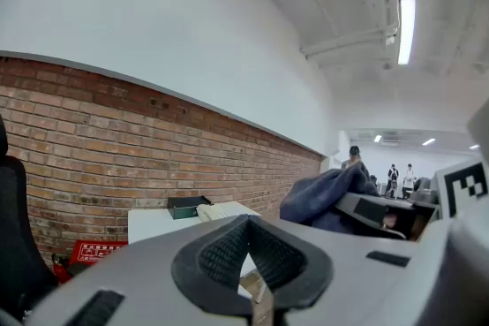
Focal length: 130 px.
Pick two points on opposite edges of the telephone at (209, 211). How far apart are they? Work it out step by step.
Actual span ~ 14.4 cm
Edge pixels: (197, 214), (222, 209)
Span in pixels = sqrt((222 - 197)**2 + (214 - 209)**2) = 25 px
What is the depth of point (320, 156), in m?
2.80
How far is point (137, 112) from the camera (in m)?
0.60
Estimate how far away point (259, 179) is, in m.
1.33
